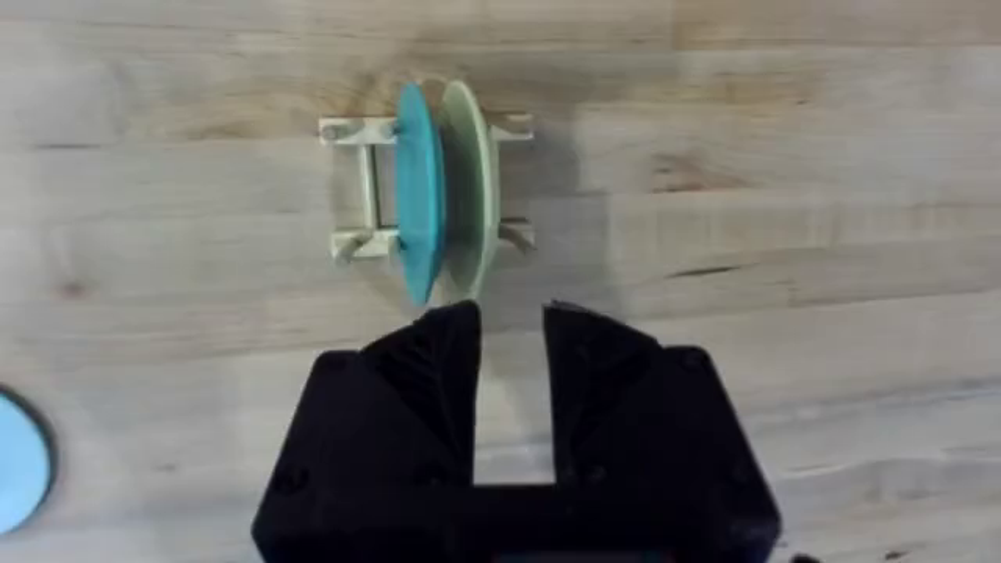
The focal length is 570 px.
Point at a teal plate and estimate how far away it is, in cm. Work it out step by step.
Pixel: (418, 141)
Edge pixels: (420, 89), (420, 304)
Apparent size = 304 - 89 = 215 px
Real size: about 10.4 cm
Distance from the camera = focal length * real size / apparent size = 570 * 10.4 / 215 = 27.6 cm
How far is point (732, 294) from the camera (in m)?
0.41
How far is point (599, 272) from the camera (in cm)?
39.5
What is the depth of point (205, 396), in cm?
37.3
